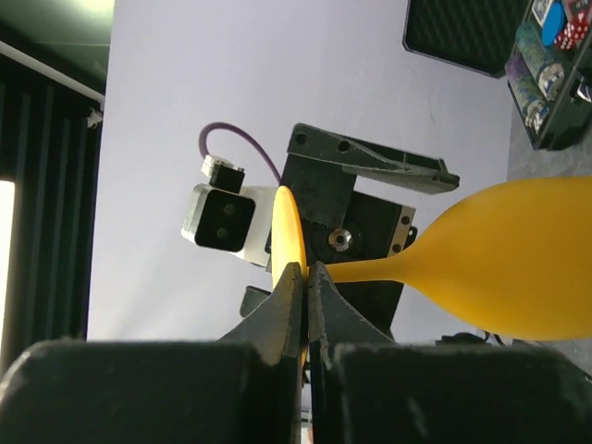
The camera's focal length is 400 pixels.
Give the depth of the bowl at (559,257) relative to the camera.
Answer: 152 mm
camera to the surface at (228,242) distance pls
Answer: 293 mm
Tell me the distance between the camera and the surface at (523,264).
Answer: 155 mm
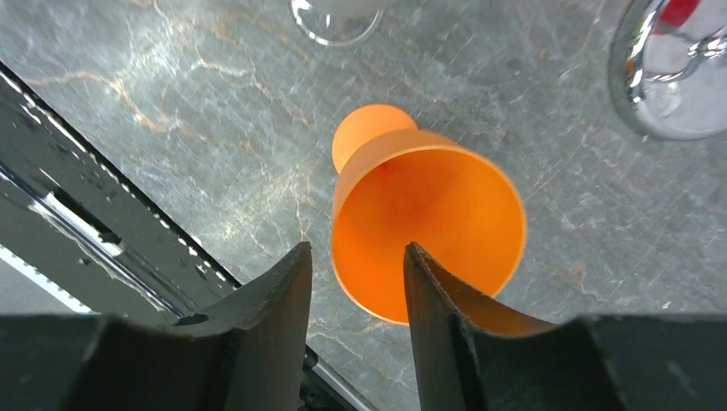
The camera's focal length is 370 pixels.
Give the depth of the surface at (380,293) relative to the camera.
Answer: 173 mm
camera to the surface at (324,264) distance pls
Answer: 342 mm
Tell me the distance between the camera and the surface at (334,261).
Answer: 152 mm
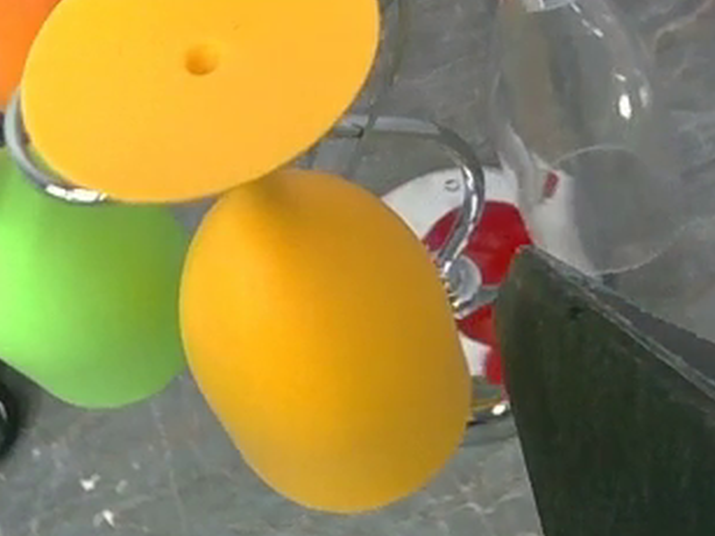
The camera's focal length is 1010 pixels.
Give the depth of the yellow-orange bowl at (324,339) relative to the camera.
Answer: 256 mm
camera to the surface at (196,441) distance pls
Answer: 553 mm
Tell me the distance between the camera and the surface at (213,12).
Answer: 206 mm
